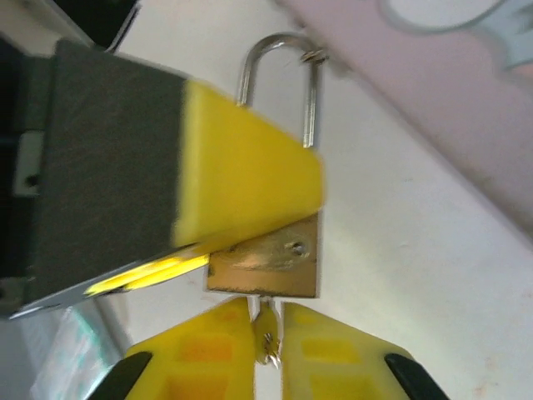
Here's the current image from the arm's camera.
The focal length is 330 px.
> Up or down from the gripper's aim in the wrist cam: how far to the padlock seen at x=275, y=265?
Up by 2.0cm
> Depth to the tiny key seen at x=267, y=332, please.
Around 8.0cm
